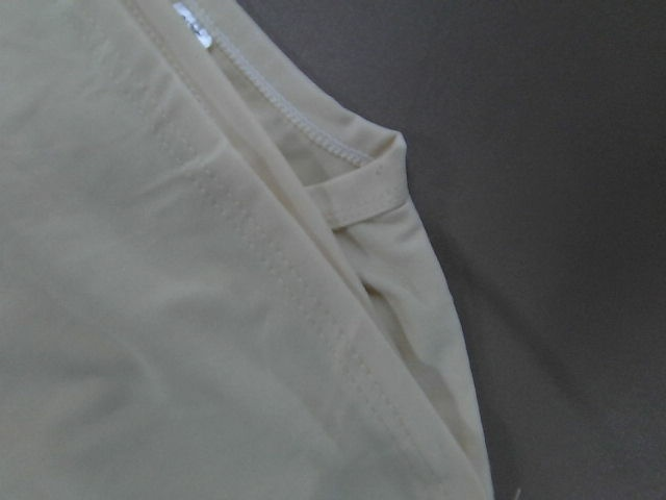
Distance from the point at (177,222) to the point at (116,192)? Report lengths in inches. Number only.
0.9
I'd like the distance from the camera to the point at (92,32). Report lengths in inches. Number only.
6.8
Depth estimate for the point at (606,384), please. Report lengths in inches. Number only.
6.7
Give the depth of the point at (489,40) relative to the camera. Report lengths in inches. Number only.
6.8
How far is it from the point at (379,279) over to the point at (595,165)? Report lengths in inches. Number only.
3.5
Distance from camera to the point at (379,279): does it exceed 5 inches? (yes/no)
yes
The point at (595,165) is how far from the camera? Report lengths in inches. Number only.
6.8
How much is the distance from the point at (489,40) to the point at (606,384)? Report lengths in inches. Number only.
5.1
